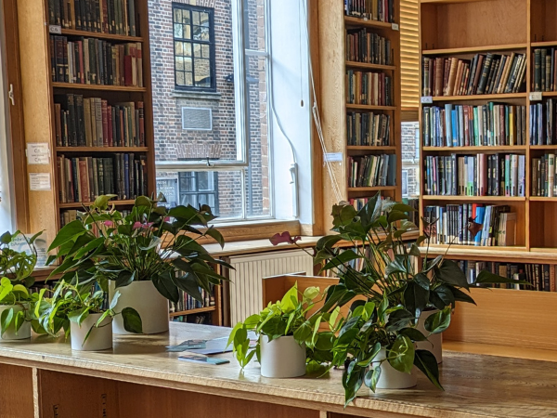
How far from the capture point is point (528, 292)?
340 cm

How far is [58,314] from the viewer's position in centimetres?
260

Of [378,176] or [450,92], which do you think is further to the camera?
[378,176]

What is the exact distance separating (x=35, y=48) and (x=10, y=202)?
748 millimetres

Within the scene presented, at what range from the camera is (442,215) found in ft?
18.0

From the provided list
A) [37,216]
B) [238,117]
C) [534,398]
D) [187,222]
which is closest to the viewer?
[534,398]

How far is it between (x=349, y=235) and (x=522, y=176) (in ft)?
10.7

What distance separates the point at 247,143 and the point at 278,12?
90 cm

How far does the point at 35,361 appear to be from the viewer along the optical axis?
2.51 metres

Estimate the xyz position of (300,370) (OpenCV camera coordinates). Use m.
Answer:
(0.05, 0.35, 2.11)

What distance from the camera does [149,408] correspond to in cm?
289

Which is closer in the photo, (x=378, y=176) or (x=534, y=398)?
(x=534, y=398)

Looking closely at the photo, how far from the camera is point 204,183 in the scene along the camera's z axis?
606 cm

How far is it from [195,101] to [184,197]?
58 cm

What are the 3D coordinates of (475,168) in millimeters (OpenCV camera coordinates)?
(1088, -225, 5277)

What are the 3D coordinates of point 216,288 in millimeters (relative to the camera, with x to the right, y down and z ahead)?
(-332, 442, 5529)

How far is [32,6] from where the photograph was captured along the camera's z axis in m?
4.87

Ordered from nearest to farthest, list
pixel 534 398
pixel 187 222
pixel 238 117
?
pixel 534 398
pixel 187 222
pixel 238 117

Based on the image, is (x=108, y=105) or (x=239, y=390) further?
(x=108, y=105)

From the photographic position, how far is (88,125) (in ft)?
16.7

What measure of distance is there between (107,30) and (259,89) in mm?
1471

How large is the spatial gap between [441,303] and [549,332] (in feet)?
5.19

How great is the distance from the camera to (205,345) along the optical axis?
252 centimetres
